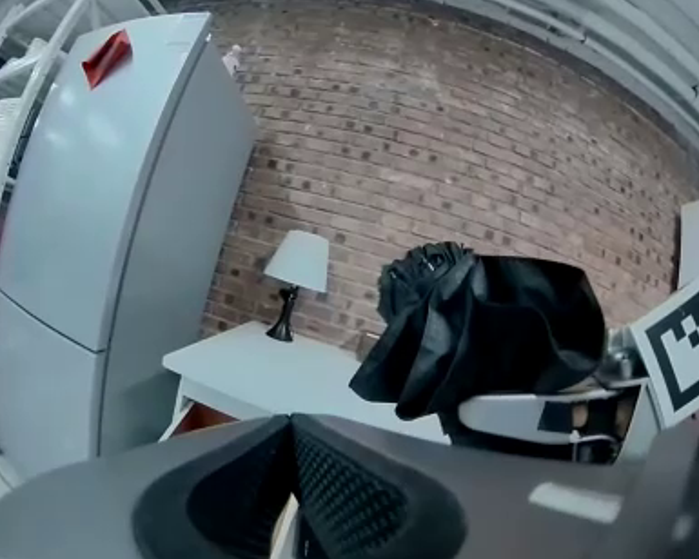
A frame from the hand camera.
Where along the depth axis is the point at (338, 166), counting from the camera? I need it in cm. 106.6
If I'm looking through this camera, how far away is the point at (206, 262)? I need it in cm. 87.4
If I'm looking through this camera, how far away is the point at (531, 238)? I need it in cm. 109.2
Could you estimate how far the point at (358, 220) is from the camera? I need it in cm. 106.2
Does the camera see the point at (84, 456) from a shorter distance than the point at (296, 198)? Yes.
